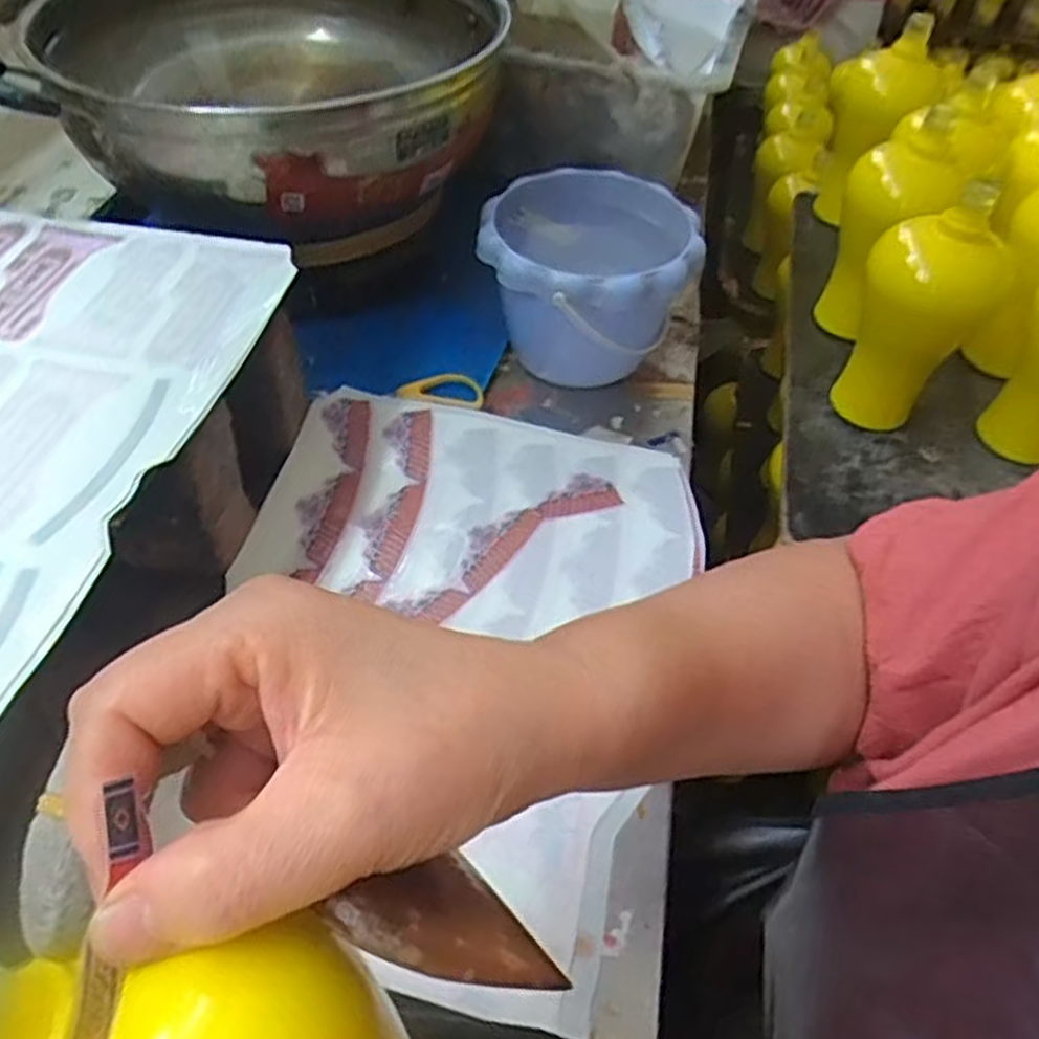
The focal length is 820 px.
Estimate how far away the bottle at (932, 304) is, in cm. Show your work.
Edges: (985, 215), (831, 405)
Actual span ≈ 21.0 cm
Span in the image = √((985 − 831)² + (405 − 215)²) = 245 px
Distance from the camera = focal length × actual span ÷ span in the image = 820 × 21.0 ÷ 245 = 70.3 cm
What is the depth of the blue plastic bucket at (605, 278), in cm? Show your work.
Edges: (475, 256), (704, 256)
Actual span ≈ 18.0 cm
Span in the image = 704 − 475 = 229 px
Distance from the camera = focal length × actual span ÷ span in the image = 820 × 18.0 ÷ 229 = 64.5 cm
